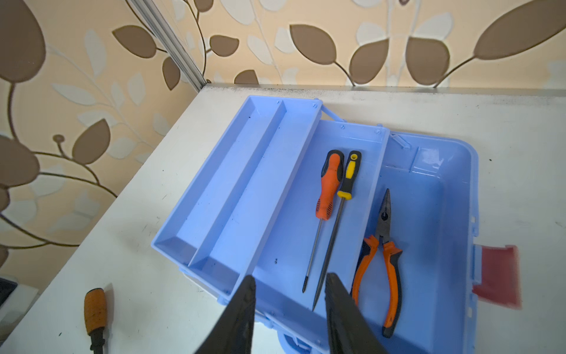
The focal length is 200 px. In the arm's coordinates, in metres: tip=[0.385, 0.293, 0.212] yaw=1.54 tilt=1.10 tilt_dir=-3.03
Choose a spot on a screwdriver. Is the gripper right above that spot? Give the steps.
Screwdriver: pixel (354, 157)
Where the gripper would land: (329, 308)
Offset right in the image ≈ 0.059 m
Offset up in the image ≈ 0.146 m
Image right, in the arm's axes = (cos(yaw), sin(yaw)) = (cos(1.54), sin(1.54)) = (0.031, 1.000)
Image up, in the arm's axes = (-sin(yaw), cos(yaw)) = (-1.000, 0.031)
Move = offset right × image right + offset up × image up = 0.059 × (0.031, 1.000) + 0.146 × (-1.000, 0.031) = (-0.144, 0.064) m
New position = tip + move = (0.385, 0.293) + (-0.144, 0.064) = (0.241, 0.357) m
Length of the move = √((-0.144)² + 0.064²) = 0.158 m
Lined up (within 0.02 m)? 0.158 ≥ 0.02, so no
